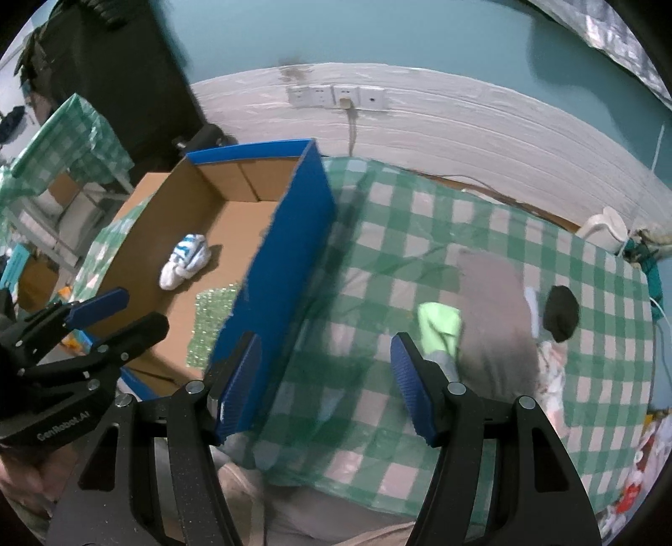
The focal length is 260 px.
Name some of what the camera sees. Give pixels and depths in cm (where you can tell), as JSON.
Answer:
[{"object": "green sparkly cloth", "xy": [210, 319], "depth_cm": 29.2}, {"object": "grey cloth", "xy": [496, 311], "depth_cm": 22.4}, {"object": "green-and-grey sock", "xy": [441, 332]}]

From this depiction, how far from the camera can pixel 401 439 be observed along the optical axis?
0.211 meters

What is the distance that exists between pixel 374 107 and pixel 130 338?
818 mm

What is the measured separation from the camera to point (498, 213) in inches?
11.55

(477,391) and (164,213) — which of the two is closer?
(477,391)

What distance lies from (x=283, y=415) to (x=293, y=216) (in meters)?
0.195

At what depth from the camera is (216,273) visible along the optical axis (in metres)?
0.342

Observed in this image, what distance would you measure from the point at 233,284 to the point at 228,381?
0.242 meters

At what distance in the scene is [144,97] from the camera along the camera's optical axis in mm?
633

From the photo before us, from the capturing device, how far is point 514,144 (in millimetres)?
533

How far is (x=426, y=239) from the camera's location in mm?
308

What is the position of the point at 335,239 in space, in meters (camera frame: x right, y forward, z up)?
(0.013, 0.319, 0.040)

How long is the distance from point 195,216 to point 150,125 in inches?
29.85

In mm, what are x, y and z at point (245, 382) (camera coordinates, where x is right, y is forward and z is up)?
(-30, 88, -41)

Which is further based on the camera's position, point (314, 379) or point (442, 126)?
point (442, 126)

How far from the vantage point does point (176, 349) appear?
0.966 ft

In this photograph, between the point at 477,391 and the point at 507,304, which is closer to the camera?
the point at 477,391

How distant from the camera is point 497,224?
0.293m
